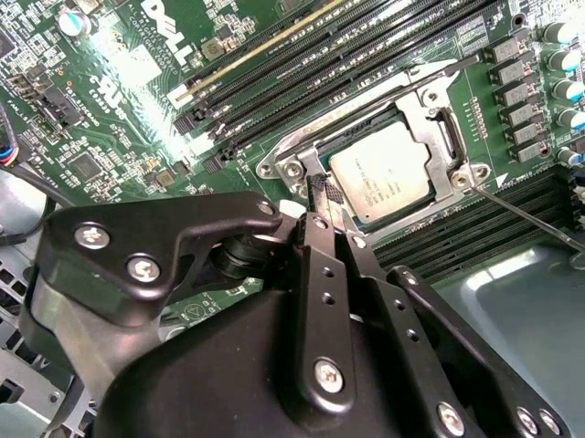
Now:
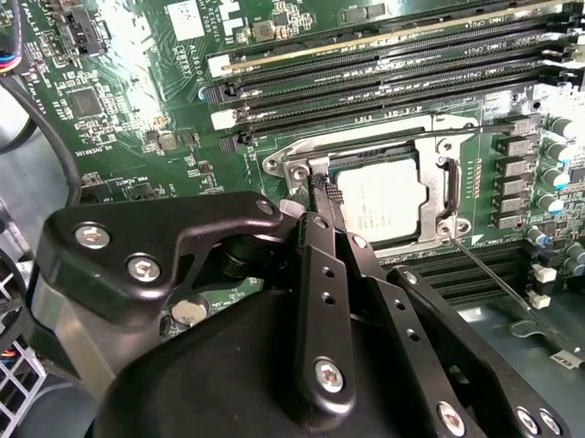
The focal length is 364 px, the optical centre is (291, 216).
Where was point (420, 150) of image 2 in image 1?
[405, 109]
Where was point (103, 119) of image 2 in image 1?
[105, 176]
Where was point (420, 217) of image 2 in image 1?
[429, 176]
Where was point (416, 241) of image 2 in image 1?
[434, 201]
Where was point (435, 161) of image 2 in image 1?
[425, 116]
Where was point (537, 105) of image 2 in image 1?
[520, 20]
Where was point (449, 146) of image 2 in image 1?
[434, 96]
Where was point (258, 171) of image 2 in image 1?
[255, 179]
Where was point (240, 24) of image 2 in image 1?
[190, 50]
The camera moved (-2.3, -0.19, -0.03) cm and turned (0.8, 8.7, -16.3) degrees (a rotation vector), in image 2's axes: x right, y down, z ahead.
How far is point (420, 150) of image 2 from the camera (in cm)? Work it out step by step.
In image 1: (405, 109)
Lens distortion: small
Corrected for the turn = (405, 109) rotated by (-0.8, -8.7, 16.3) degrees = (370, 146)
Disparity in x = 370 - 420 = -50 px
Pixels from centre = 370 - 291 = 79 px
Depth = (focal length · move right - pixels from centre · move ahead) / disparity = (364 · (-2.3) - 79 · (-0.03)) / (-50) = (-837.2 - (-2.37)) / (-50) = -834.83 / (-50) = 16.7 cm
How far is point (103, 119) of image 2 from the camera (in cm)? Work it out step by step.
In image 1: (105, 176)
Lens distortion: small
Corrected for the turn = (105, 176) rotated by (-0.8, -8.7, 16.3) degrees = (51, 114)
Disparity in x = 51 - 103 = -52 px
Pixels from centre = 51 - 291 = -240 px
Depth = (focal length · move right - pixels from centre · move ahead) / disparity = (364 · (-2.3) - (-240) · (-0.03)) / (-52) = (-837.2 - 7.2) / (-52) = -844.4 / (-52) = 16.2 cm
